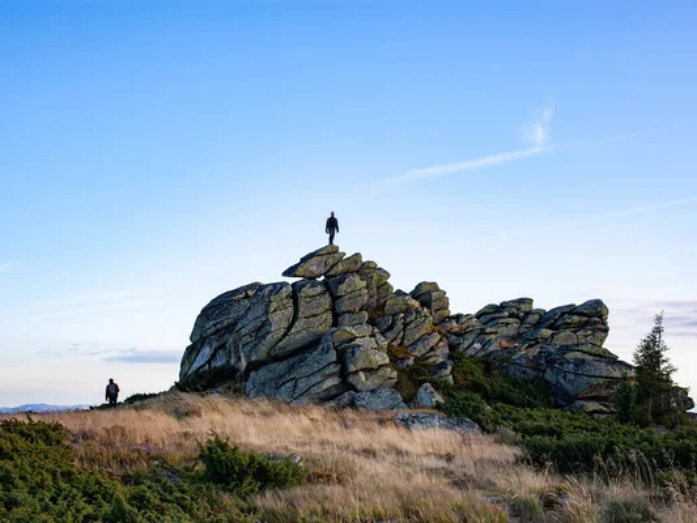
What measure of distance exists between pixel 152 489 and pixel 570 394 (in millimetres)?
28299

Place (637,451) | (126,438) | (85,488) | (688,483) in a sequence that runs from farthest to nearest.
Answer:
(126,438)
(637,451)
(688,483)
(85,488)

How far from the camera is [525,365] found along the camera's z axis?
3586cm

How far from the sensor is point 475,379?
110 feet

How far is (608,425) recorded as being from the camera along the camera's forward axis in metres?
25.2

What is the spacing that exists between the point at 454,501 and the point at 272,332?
25.1 m

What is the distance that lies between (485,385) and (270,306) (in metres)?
13.1

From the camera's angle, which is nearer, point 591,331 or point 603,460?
point 603,460

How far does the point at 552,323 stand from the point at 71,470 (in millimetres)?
36555

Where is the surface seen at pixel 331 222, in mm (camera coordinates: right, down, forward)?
(-1157, -2597, 39846)

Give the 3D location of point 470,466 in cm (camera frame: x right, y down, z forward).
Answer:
(292, 493, 1411)

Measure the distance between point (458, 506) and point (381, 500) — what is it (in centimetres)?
126

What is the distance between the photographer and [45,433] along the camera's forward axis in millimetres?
13880

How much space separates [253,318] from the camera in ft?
114

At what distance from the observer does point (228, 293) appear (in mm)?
40257

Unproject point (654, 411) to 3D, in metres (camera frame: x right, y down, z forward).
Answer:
(16.22, 7.95, 31.09)

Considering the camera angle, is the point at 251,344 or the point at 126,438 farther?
the point at 251,344

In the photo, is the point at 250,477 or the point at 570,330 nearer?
the point at 250,477

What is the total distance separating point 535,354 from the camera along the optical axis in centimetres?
3652

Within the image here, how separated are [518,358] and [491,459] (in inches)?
856

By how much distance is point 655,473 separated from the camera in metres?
12.6

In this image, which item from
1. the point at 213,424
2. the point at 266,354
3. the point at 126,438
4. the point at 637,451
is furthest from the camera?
the point at 266,354

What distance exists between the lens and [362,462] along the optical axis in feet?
45.7
